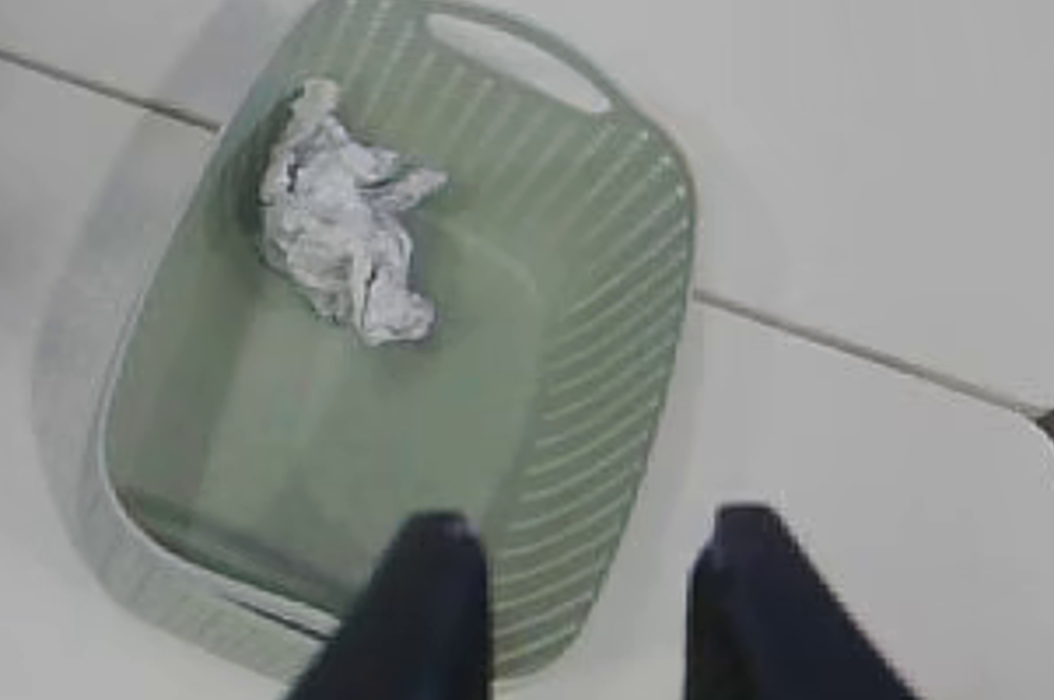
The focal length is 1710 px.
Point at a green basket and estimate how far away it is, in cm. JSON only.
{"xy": [278, 442], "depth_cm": 56.5}
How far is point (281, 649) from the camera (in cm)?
48.5
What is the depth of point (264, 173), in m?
0.565
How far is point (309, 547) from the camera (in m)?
0.554
